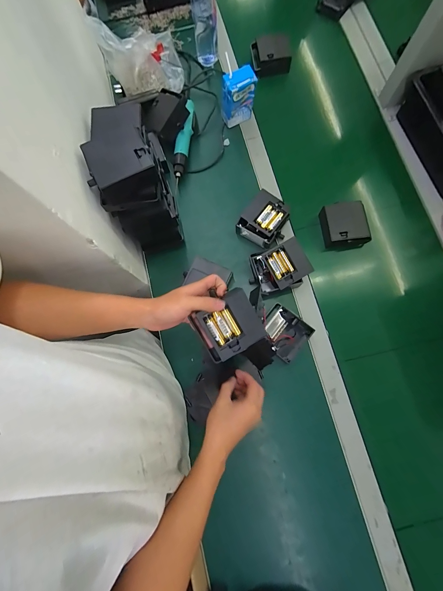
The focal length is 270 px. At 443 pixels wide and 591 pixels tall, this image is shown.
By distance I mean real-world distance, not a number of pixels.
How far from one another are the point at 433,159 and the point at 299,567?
2.924ft

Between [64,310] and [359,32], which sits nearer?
[64,310]

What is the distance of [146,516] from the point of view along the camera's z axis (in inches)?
12.67

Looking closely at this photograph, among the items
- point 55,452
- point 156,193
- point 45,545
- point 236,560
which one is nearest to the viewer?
point 45,545

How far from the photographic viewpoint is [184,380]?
1.797 ft

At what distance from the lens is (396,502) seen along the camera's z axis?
54.7 centimetres

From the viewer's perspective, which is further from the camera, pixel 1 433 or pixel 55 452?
pixel 55 452

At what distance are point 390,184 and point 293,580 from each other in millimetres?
1025

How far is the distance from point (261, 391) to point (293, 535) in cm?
28.5

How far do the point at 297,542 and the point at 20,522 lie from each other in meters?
0.505

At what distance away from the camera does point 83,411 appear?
0.841 ft

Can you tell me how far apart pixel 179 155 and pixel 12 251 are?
420 millimetres

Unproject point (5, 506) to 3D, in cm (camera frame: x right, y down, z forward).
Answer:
(-13.7, 13.4, 17.1)

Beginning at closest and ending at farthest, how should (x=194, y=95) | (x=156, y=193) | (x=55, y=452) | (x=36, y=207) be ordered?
(x=55, y=452) < (x=36, y=207) < (x=156, y=193) < (x=194, y=95)

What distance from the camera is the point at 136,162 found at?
38.7 cm

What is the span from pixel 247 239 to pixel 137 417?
0.432 m

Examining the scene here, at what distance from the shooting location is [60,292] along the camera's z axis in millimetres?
371

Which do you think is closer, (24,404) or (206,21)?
(24,404)

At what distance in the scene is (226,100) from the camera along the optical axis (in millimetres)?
610

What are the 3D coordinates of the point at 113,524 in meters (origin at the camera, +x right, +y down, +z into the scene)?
(-0.105, 0.222, 0.261)

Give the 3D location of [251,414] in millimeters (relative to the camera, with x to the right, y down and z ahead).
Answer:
(46, 184, 416)

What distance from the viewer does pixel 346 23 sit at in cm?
76.0

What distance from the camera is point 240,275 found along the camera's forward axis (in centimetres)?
61.2
